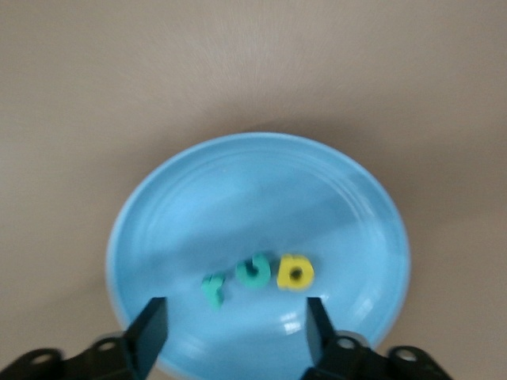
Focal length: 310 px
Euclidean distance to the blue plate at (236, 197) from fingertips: 7.3 cm
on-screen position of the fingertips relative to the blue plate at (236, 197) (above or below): below
